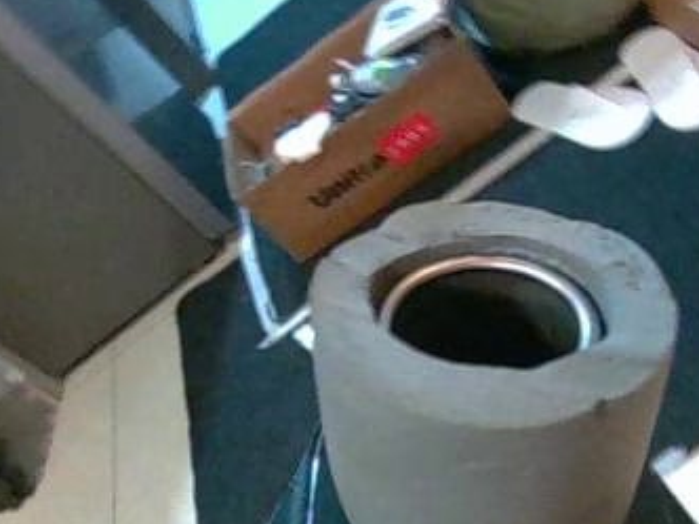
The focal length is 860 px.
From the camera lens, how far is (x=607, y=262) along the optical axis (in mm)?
71

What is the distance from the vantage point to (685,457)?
0.889 m

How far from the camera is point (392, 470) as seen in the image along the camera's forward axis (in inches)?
2.46

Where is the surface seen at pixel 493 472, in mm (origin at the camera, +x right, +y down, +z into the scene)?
(10, 15, 58)

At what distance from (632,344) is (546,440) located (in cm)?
1.1

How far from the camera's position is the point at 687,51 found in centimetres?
124.9

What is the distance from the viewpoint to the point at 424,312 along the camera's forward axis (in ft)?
0.231

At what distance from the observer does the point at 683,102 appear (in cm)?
119.6

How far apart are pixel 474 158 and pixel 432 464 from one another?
1.386 meters

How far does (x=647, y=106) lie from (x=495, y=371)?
4.184 ft

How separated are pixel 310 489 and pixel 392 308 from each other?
0.022 m

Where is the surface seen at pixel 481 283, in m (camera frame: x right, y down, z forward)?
(0.011, 0.002, 0.071)

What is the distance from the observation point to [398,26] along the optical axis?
149.4 centimetres

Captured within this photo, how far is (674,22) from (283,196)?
671 mm

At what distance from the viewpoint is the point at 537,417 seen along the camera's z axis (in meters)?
0.056

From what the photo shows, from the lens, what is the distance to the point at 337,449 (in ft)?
0.224

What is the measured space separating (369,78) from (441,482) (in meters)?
1.501

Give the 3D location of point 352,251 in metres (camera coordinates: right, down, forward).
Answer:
(0.000, -0.001, 0.076)
